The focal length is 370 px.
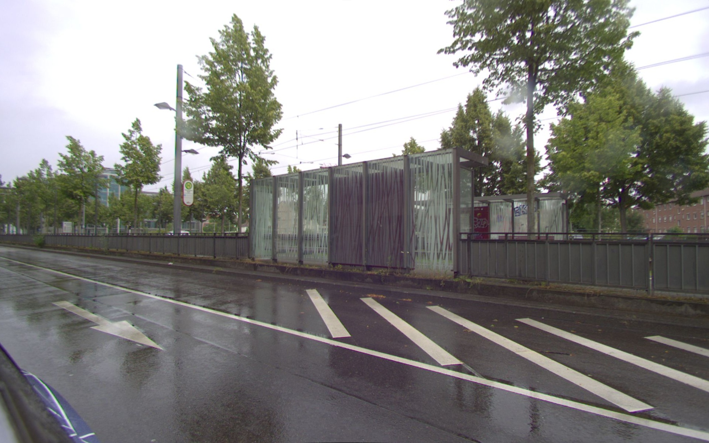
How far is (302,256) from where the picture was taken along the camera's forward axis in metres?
10.5

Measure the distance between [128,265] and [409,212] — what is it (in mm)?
13166

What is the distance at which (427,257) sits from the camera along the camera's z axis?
7.94 meters

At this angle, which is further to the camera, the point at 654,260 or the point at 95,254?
the point at 95,254

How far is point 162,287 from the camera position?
16.4 metres

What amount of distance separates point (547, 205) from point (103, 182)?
2834cm

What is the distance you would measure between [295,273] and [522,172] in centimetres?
2593

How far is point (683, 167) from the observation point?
21.7 metres

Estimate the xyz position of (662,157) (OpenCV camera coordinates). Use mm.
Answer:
(18512, -3588, 21756)

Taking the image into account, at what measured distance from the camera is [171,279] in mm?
15526

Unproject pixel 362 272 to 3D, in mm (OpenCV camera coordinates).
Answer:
(327, 1253, 9129)

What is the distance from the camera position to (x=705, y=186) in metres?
21.5

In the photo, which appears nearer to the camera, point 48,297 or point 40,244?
point 48,297

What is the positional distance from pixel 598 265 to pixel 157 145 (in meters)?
20.3

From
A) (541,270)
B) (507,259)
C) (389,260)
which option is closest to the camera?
(541,270)

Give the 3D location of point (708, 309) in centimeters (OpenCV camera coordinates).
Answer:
(493, 118, 504)

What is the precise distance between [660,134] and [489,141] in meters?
10.4

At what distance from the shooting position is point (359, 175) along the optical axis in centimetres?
944

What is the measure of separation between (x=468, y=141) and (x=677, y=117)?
12.7 m

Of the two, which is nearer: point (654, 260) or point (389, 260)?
point (654, 260)

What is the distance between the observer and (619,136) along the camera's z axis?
15.4 m

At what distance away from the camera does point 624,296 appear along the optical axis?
5.68m

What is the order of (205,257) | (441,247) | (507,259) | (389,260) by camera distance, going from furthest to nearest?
(205,257) → (389,260) → (441,247) → (507,259)
